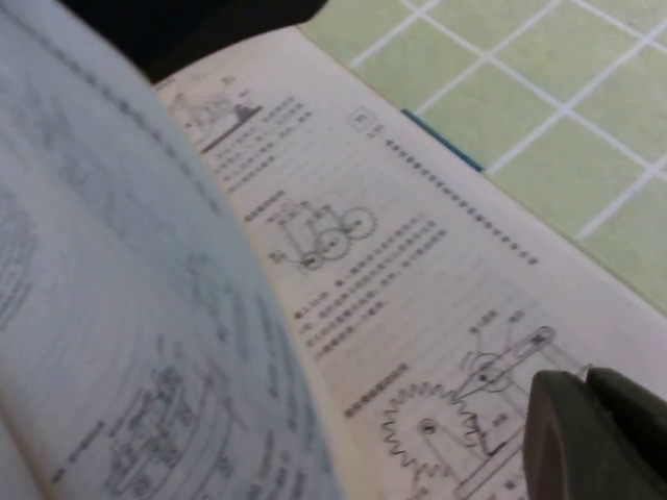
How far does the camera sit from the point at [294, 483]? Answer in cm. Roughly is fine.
19

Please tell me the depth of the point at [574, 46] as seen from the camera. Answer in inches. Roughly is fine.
10

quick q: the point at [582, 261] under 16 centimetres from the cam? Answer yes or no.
no

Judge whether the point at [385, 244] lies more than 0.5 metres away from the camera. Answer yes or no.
no

